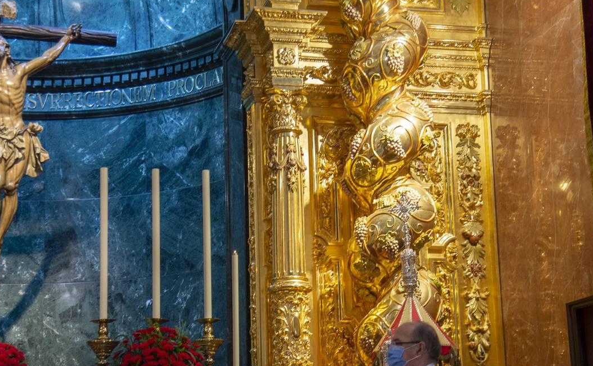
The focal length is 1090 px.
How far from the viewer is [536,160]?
8444 millimetres

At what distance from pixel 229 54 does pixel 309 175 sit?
152cm

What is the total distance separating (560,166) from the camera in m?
8.10

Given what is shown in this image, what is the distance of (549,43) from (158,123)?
3.99m

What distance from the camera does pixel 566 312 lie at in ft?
26.1

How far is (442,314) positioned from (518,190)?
115 centimetres

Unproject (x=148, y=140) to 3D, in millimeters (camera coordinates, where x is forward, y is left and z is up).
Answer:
(10566, 1434, 410)

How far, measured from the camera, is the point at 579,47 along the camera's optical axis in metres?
7.92

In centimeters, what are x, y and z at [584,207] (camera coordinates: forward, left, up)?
(774, -203, -17)

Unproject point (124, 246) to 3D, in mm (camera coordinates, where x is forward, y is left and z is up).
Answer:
(10381, 1641, -607)

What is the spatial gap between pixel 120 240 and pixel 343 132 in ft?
9.06

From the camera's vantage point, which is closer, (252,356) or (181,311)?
(252,356)

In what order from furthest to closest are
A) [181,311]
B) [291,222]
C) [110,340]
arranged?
[181,311] → [291,222] → [110,340]

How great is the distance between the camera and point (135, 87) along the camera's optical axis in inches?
418

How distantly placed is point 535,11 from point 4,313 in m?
5.40

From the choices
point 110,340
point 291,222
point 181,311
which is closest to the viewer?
point 110,340

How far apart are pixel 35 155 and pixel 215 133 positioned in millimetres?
1874

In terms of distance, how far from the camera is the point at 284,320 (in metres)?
8.15

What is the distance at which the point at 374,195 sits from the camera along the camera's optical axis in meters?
8.36

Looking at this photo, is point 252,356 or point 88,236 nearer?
point 252,356

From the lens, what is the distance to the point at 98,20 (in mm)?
10871

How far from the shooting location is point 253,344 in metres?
8.45

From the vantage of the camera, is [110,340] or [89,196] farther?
[89,196]
